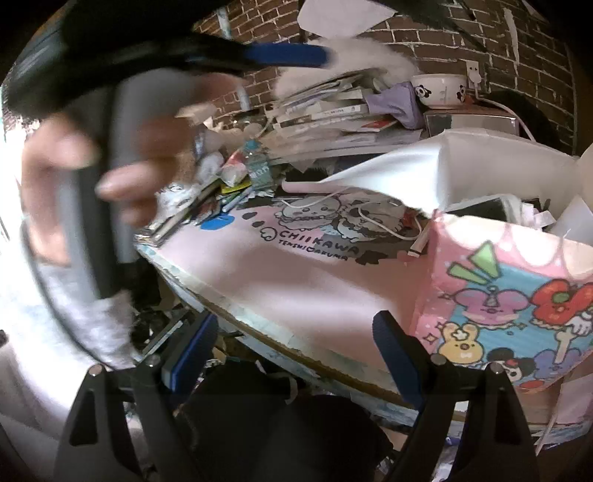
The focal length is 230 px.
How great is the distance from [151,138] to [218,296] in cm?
22.3

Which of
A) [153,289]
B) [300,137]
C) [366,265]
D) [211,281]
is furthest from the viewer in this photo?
[153,289]

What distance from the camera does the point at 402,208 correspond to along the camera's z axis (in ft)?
1.012

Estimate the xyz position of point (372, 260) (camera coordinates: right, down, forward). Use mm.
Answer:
(89, 11, 254)

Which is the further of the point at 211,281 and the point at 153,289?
the point at 153,289

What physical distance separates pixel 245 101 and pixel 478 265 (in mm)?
925

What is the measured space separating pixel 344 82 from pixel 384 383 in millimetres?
482

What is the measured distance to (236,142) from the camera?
1.935 ft

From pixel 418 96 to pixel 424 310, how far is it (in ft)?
1.247

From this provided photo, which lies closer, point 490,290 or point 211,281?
point 490,290

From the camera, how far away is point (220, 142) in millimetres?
458

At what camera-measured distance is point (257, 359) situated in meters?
0.666

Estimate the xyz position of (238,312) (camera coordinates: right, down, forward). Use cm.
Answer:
(-6.3, 6.7, 24.0)

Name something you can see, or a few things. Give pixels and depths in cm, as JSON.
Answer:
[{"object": "cluttered tabletop", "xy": [297, 274], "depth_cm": 26.5}]

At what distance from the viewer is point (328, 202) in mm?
379

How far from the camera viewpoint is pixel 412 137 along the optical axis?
297 millimetres

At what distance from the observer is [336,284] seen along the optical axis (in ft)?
0.789

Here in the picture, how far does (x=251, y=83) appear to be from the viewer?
72.5 cm
